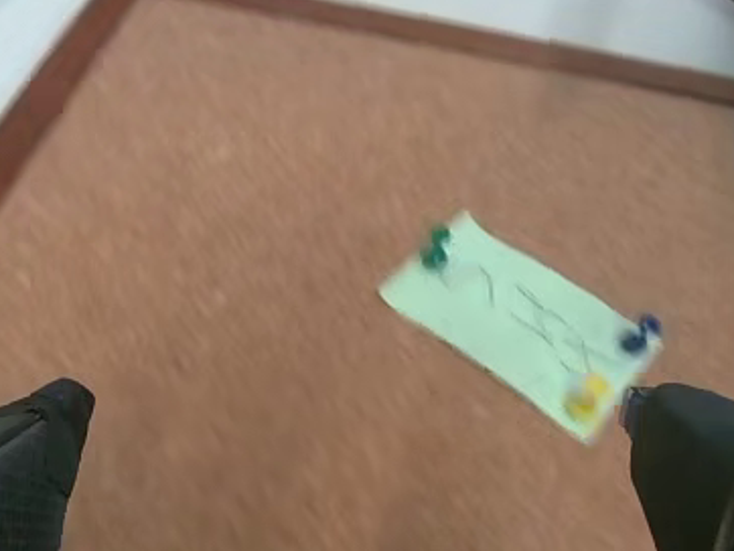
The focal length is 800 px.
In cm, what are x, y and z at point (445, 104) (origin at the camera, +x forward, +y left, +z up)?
(32.3, -3.0, 6.6)

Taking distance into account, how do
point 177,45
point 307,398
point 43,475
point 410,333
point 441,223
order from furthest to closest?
point 177,45
point 441,223
point 410,333
point 307,398
point 43,475

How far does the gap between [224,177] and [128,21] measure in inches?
4.08

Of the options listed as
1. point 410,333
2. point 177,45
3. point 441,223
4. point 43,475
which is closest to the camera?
point 43,475

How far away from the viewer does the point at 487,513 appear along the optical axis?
0.671 ft

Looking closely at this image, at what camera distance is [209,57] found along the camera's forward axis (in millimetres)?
322

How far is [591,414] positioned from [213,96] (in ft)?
0.58

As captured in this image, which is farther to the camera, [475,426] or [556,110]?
[556,110]

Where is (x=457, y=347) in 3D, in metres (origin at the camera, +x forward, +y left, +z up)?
(0.240, -0.026, -0.022)

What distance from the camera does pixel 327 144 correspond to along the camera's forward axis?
29.5 centimetres

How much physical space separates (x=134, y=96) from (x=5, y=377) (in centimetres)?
13.2

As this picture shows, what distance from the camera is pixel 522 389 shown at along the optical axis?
0.23 metres

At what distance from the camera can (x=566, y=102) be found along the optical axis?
33.6cm

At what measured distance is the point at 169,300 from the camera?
0.23m

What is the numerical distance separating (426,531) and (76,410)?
0.12m

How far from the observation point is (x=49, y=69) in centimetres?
30.3

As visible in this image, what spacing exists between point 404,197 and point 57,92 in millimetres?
134

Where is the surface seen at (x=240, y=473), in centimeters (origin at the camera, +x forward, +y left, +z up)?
(20.0, 3.2, -5.1)

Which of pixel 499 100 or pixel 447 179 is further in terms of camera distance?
pixel 499 100

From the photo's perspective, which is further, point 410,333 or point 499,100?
point 499,100

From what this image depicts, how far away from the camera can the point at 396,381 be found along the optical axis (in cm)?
22.8

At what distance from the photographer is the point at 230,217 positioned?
0.861ft
